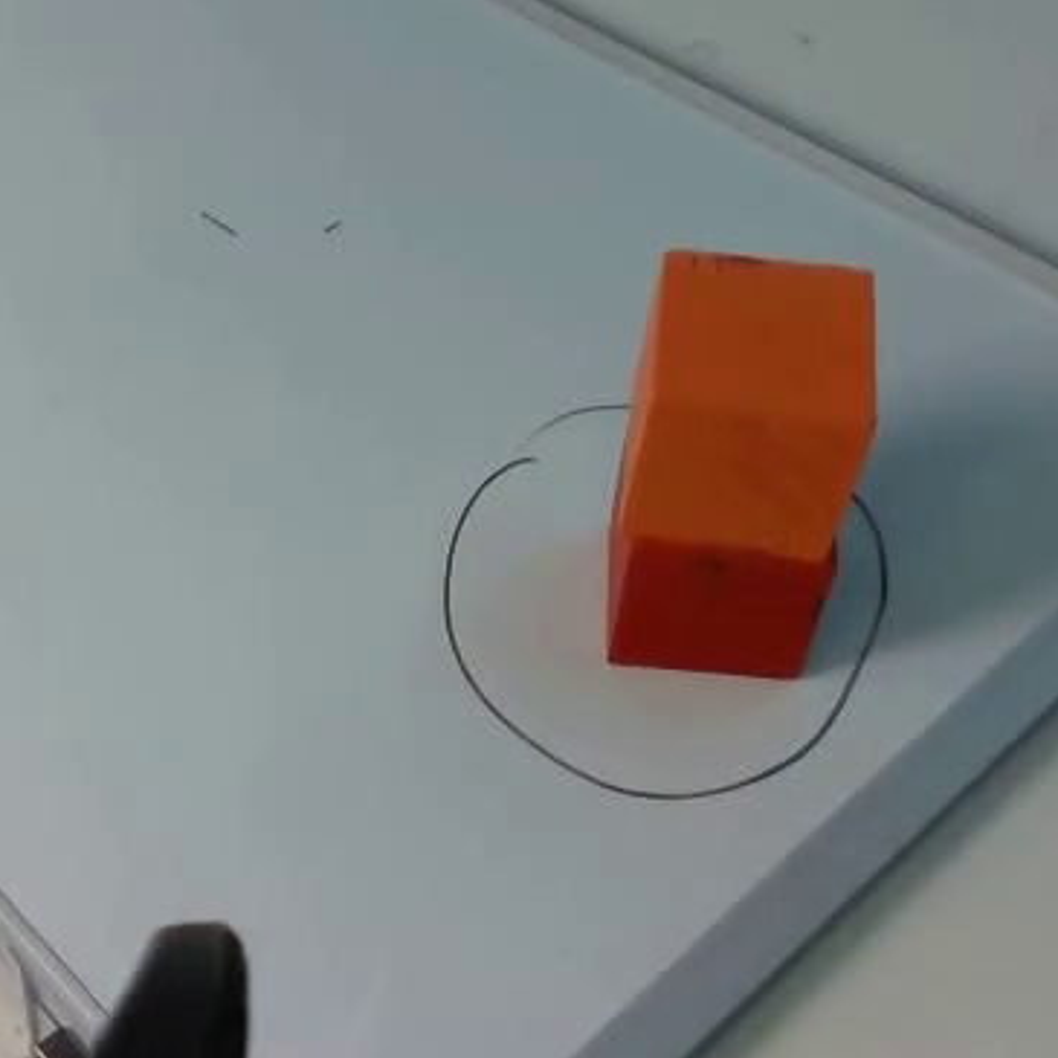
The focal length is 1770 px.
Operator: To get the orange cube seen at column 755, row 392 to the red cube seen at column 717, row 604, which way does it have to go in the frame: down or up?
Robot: down
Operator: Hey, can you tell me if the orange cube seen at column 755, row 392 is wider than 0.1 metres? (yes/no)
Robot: no
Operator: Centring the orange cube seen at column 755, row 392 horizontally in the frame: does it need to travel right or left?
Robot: left
